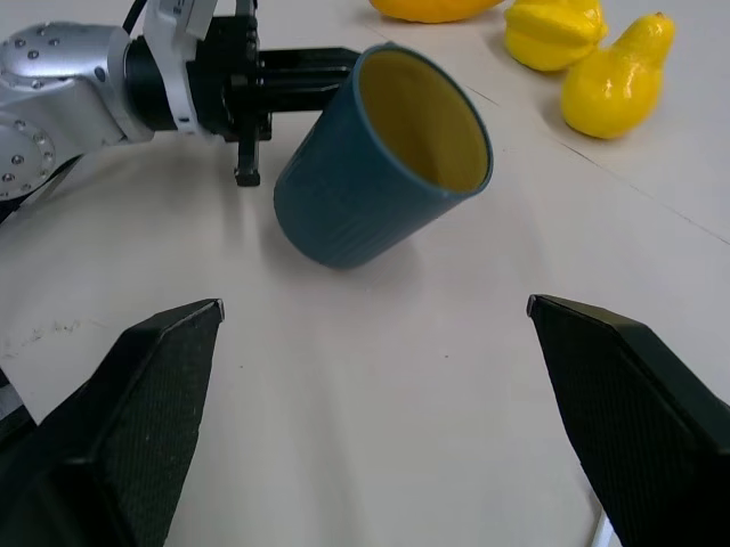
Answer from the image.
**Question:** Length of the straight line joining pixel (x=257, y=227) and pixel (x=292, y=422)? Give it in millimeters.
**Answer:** 130 mm.

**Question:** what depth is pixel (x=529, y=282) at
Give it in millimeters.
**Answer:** 290 mm.

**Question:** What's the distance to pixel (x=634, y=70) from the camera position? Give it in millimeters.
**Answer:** 341 mm.

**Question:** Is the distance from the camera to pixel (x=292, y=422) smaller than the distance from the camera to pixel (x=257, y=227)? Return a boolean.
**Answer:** True

